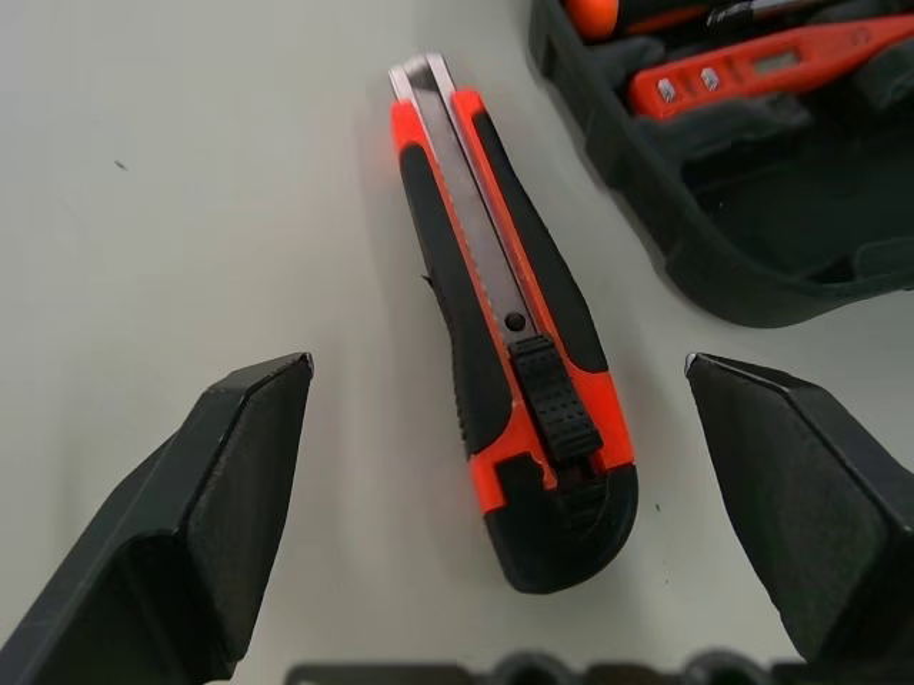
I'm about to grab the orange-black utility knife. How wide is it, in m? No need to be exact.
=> 0.03 metres
